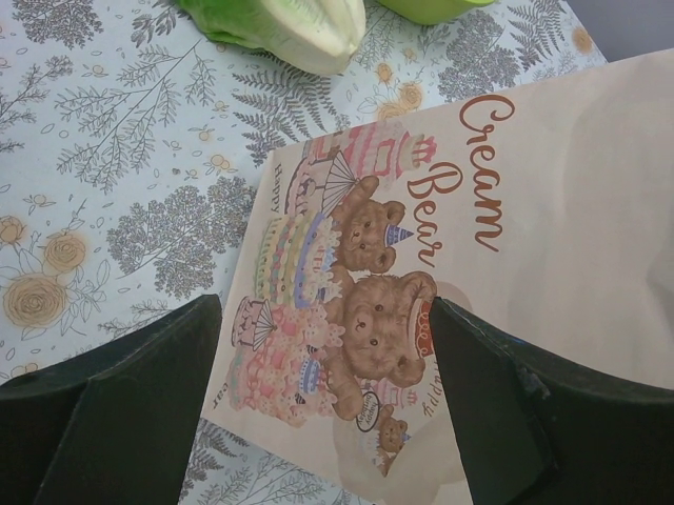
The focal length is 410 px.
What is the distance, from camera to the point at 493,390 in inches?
3.71

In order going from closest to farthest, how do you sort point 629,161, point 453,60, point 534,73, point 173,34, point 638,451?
point 638,451 < point 629,161 < point 173,34 < point 453,60 < point 534,73

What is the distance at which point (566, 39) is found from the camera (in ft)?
1.882

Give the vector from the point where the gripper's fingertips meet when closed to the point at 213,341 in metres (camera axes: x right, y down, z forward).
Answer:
(-0.039, 0.012, -0.005)

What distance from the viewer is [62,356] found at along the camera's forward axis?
30.4 centimetres

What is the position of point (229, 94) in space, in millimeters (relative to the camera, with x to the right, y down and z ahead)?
(-91, -149, 377)

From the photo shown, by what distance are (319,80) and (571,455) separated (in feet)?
1.346

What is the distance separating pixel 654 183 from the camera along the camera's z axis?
137 millimetres

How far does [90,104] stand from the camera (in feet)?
1.085

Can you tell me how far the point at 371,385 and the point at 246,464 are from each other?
21.8cm

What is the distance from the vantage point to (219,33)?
1.220 ft

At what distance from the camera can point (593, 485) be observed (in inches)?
2.47

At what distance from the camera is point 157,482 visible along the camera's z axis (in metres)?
0.098

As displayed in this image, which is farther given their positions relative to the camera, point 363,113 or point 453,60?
point 453,60

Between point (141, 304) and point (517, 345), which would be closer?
point (517, 345)

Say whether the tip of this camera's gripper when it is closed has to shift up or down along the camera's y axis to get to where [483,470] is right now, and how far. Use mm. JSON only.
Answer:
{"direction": "down", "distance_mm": 34}

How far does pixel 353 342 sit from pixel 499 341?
0.105 meters

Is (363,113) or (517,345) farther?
(363,113)

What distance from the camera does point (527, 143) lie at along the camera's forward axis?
0.169 metres

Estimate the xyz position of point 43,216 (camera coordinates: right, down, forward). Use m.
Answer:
(-0.216, -0.030, 0.310)

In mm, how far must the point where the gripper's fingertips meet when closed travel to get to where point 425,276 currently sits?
57

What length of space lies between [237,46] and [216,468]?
37.4 centimetres

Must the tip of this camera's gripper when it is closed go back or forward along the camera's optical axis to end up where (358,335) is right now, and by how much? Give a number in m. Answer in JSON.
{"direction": "forward", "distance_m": 0.049}

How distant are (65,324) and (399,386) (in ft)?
0.864

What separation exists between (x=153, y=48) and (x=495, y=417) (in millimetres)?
389

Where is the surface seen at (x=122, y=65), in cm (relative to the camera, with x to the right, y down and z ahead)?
(-17.3, -16.1, 34.4)

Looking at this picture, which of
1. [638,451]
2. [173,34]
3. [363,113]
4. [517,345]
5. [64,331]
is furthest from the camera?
[363,113]
